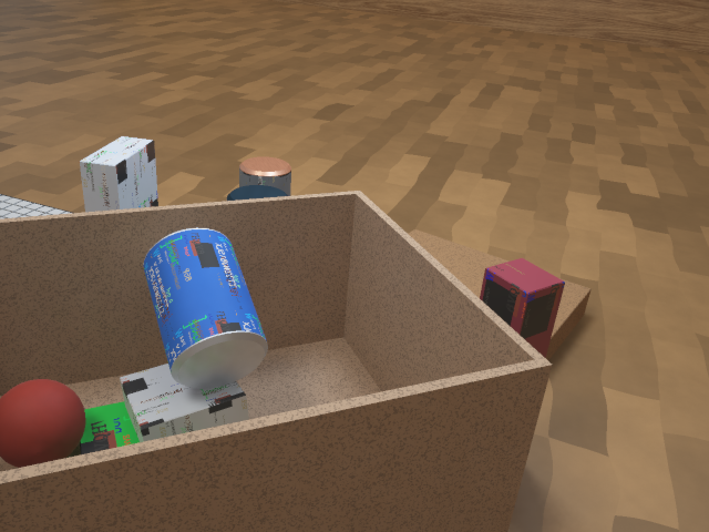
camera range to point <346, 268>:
674mm.
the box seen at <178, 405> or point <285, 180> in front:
The box seen at <178, 405>.
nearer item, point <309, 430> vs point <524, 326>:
Point <309, 430>.
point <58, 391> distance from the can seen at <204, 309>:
129mm.
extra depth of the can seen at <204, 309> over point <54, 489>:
175mm.
